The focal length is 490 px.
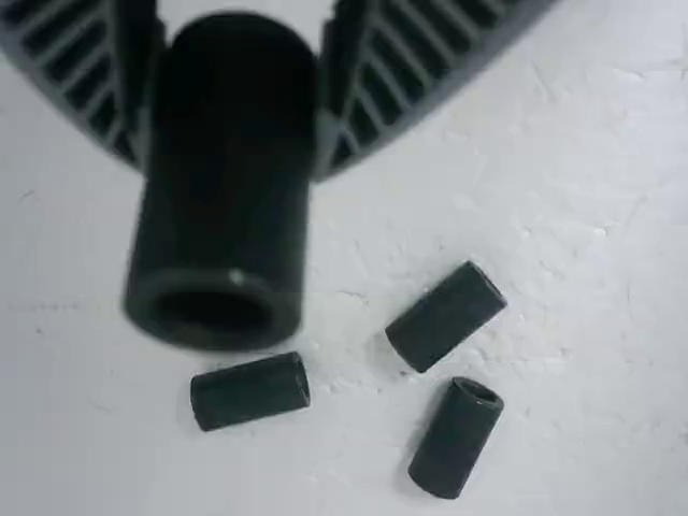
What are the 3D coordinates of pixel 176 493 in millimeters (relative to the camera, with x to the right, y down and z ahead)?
(-87, 132, 266)

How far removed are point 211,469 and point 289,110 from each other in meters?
0.254

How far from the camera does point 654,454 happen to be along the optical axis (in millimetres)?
257

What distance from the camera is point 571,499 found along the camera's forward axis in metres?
0.254

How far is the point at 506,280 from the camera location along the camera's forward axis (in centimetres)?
28.5

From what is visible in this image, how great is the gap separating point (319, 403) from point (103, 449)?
4.86 inches

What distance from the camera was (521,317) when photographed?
0.282 meters

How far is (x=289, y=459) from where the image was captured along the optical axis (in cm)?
26.9

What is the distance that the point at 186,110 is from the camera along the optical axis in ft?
0.206

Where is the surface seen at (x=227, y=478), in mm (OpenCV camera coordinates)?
(-60, 125, 267)

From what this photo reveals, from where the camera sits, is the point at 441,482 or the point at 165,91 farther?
the point at 441,482

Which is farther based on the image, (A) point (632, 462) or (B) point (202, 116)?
(A) point (632, 462)

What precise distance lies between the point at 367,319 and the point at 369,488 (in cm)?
9.0

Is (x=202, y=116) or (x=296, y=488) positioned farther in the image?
(x=296, y=488)

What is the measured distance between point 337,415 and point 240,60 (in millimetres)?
241

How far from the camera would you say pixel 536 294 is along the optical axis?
284 mm

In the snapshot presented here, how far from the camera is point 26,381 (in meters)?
0.286

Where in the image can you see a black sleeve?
[219, 204]
